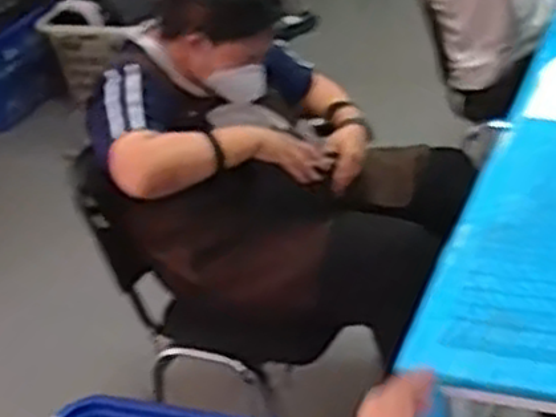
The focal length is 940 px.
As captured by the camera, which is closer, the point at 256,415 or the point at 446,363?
the point at 446,363

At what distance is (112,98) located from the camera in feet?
5.747

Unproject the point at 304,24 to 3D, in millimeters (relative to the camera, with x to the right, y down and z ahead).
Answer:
(49, -335, 1715)

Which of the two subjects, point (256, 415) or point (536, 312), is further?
point (256, 415)

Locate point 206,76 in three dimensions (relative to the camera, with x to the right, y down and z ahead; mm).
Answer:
(-133, -249, 1797)

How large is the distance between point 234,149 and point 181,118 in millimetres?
207

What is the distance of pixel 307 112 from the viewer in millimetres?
2038

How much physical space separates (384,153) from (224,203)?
1.193 ft

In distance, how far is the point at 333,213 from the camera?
1817mm

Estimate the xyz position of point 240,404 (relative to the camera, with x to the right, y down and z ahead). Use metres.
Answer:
(-0.074, 0.401, 1.943)

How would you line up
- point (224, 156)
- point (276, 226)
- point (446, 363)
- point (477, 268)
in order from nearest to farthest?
point (446, 363) < point (477, 268) < point (224, 156) < point (276, 226)

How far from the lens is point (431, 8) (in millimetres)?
2499

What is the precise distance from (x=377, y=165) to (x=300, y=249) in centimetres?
28.1

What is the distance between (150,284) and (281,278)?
0.955 ft

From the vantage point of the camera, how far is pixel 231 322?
192.6 centimetres

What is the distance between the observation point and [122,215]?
1937mm

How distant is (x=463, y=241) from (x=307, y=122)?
1.945 feet

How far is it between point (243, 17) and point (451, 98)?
3.375 ft

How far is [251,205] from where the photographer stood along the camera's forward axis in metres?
1.858

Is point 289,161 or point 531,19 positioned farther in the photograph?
point 531,19

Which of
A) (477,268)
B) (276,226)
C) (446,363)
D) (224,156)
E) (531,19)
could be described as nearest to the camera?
(446,363)

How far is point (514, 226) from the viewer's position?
1493 mm

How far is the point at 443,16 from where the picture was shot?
248.0 centimetres
